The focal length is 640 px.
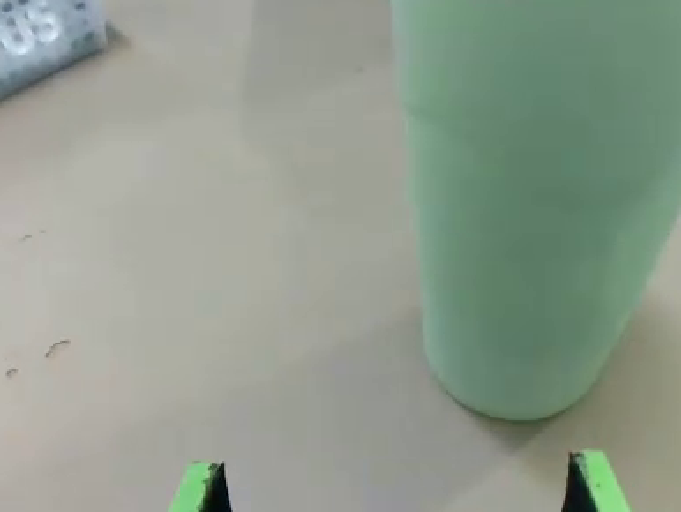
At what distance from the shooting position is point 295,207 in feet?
0.934

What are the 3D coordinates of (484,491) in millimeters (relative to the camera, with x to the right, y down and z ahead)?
(45, 74, 187)

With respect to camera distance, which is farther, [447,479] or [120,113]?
[120,113]

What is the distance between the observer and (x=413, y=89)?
0.445 feet

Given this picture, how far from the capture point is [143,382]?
0.743 feet

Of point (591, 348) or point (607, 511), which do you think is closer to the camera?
point (607, 511)

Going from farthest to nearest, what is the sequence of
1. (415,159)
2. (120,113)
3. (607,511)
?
(120,113) > (415,159) > (607,511)

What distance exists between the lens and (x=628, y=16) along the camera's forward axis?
0.290 feet

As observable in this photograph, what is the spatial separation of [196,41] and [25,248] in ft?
0.652

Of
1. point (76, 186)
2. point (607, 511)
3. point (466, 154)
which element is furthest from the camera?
point (76, 186)

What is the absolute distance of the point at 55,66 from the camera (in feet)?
1.320

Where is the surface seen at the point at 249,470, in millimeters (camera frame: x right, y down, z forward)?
(-30, 70, 199)

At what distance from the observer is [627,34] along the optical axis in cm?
9.1

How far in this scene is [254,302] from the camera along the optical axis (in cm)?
24.9

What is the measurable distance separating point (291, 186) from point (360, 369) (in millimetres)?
107

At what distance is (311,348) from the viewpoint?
232mm

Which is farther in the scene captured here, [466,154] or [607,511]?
[466,154]

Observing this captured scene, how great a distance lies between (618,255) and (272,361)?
0.134m

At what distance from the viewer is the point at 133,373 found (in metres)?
0.230

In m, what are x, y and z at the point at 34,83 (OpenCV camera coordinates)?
(-0.216, -0.122, 0.400)

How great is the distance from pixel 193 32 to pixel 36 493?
329 millimetres

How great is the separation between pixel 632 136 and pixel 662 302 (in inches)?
5.91

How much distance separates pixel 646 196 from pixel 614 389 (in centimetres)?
10.9
